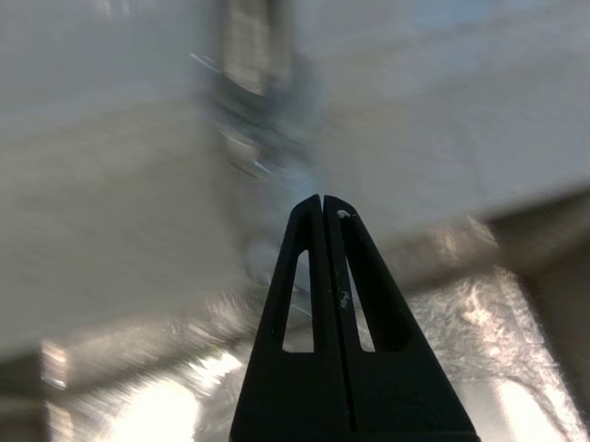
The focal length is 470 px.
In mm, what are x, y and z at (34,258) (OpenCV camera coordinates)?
(-139, 20, 245)

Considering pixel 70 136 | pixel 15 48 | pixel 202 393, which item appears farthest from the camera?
pixel 202 393

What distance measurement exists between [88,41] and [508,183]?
0.236m

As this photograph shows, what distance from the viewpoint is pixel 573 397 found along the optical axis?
1.467 feet

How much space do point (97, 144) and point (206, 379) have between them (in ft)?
0.868

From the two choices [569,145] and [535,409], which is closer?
[569,145]

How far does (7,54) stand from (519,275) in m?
0.462

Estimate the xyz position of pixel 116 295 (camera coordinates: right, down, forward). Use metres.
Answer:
(-0.094, 0.039, 0.244)

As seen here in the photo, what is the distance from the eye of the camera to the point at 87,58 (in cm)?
21.7

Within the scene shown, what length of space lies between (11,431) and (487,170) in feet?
1.312

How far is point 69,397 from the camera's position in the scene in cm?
41.7

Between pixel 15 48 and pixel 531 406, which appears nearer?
pixel 15 48

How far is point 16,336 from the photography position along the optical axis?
9.27 inches

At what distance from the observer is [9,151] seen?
24.0 cm

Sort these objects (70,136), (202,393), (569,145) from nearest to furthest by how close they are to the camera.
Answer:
(70,136), (569,145), (202,393)

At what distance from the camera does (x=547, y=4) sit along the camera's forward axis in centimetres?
28.8

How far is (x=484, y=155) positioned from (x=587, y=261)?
0.186 m

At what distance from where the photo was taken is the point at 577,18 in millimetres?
306

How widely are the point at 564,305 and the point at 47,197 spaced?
43.0 cm

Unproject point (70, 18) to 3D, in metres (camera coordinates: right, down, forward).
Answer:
(-0.096, -0.086, 0.198)

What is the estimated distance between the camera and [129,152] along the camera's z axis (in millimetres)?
256

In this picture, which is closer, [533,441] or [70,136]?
[70,136]

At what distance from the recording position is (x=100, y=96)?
0.774 ft
